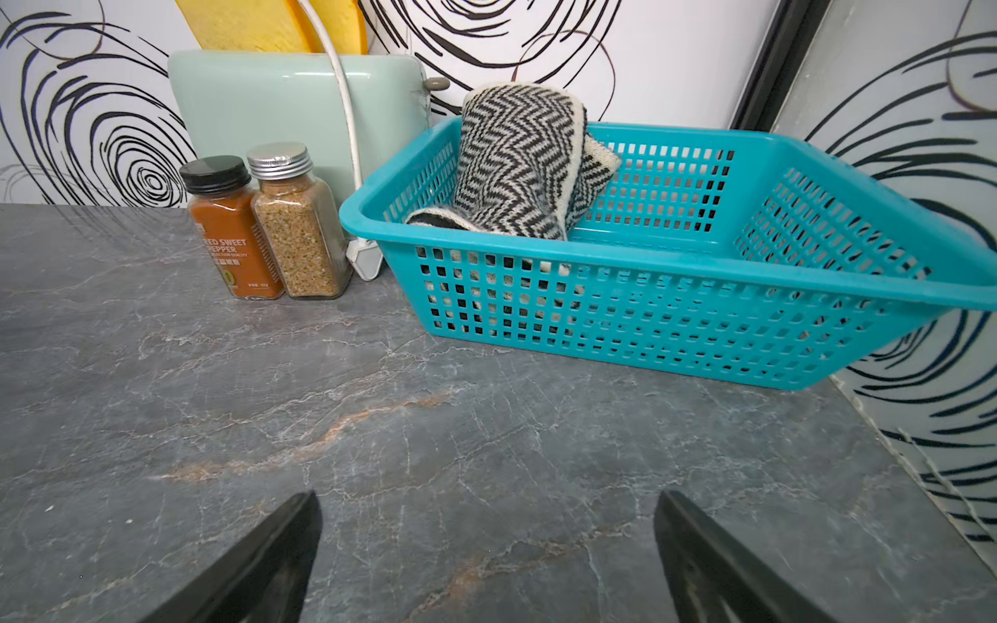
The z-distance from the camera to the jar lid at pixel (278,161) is 25.0 cm.
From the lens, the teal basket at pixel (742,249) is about 35.4 cm away.
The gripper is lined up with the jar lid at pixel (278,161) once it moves 15.4 cm left and 6.6 cm up.
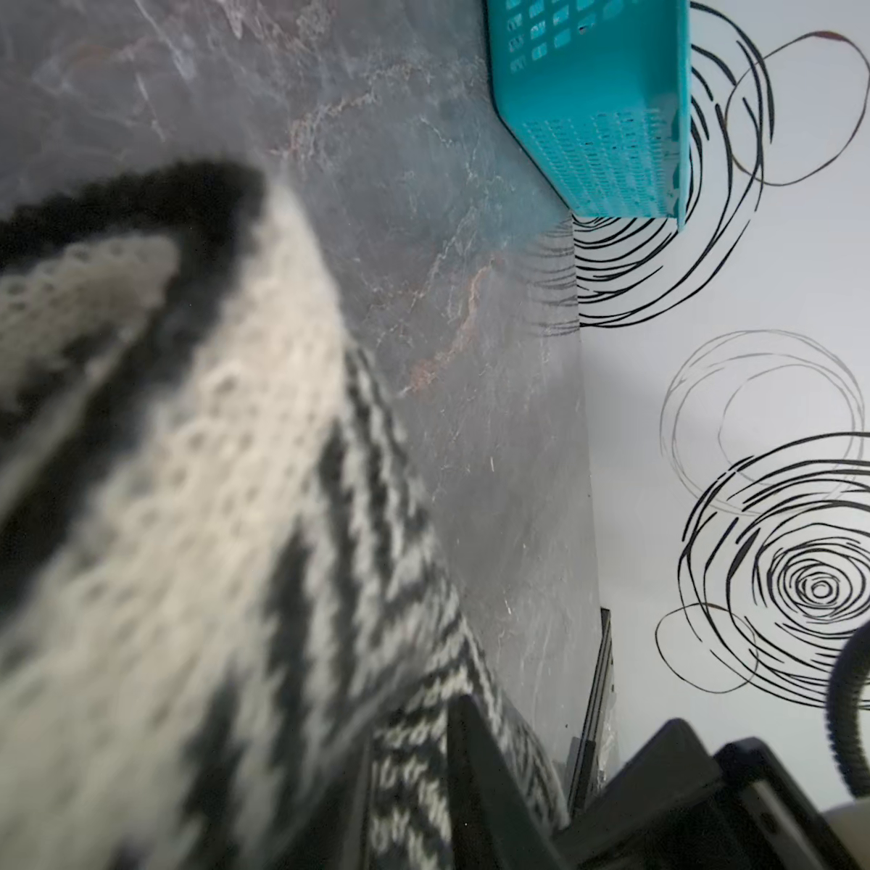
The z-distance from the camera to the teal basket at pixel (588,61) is 25.5 cm.
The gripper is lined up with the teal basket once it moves 9.5 cm right and 13.8 cm up.
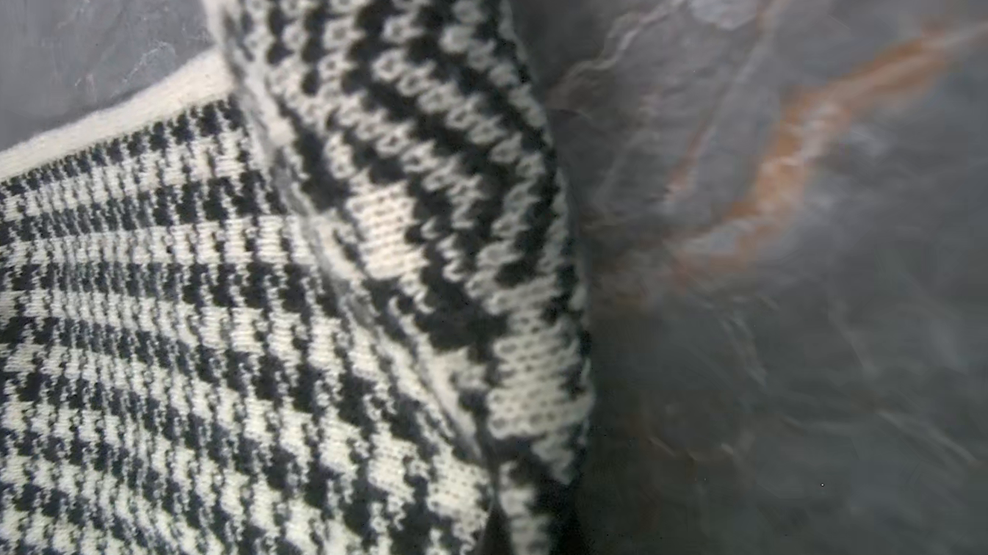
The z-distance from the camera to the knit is 17.2 cm.
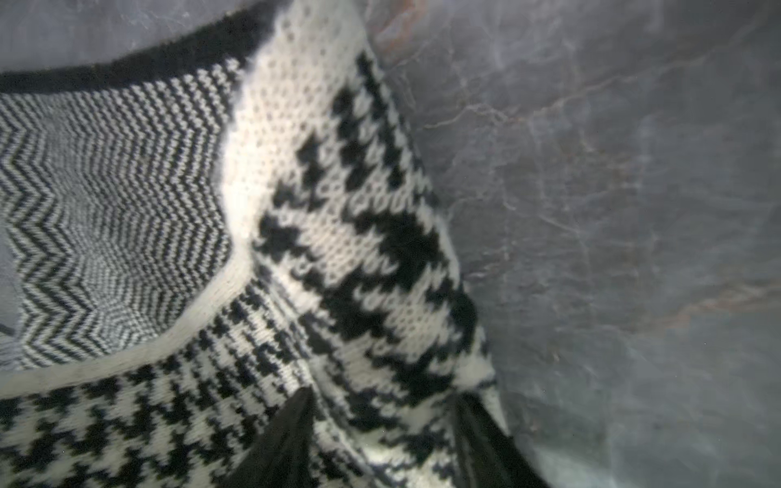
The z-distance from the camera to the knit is 13.3 cm.
